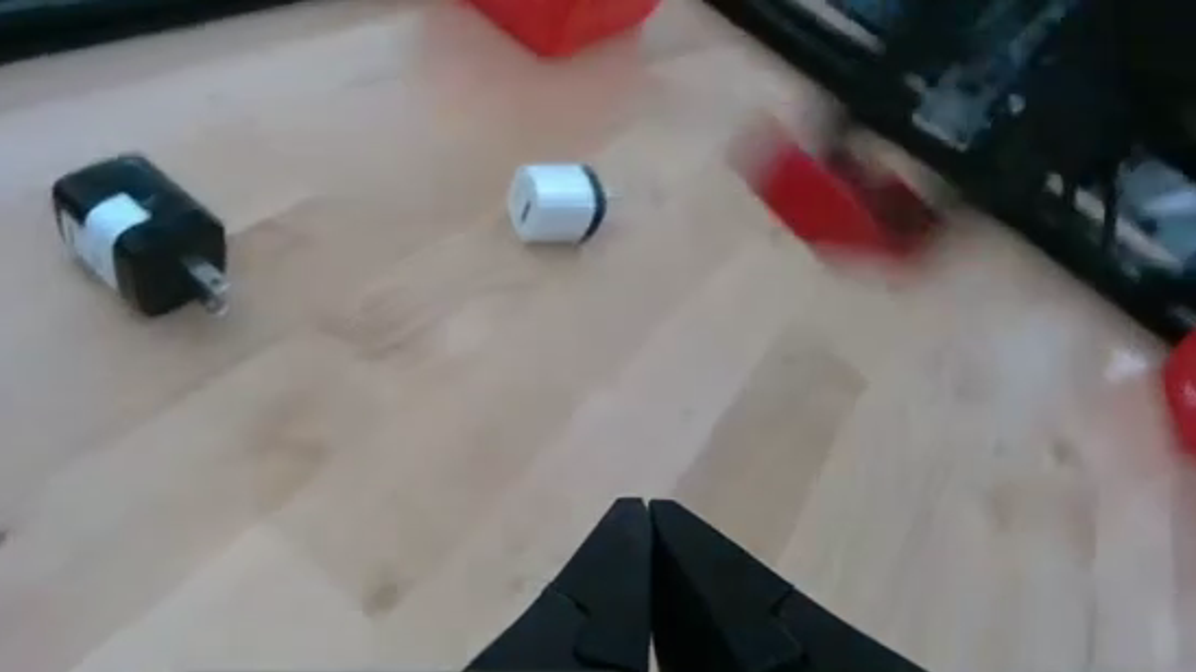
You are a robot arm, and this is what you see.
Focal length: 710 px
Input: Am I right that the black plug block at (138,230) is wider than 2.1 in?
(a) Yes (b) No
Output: (b) No
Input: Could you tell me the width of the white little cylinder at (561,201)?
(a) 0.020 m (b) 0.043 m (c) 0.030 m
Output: (b) 0.043 m
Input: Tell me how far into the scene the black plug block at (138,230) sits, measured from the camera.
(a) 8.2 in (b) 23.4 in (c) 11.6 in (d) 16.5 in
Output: (a) 8.2 in
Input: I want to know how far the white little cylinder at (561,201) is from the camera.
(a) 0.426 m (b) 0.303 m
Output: (b) 0.303 m
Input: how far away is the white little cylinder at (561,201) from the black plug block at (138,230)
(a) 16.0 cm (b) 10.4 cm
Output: (a) 16.0 cm
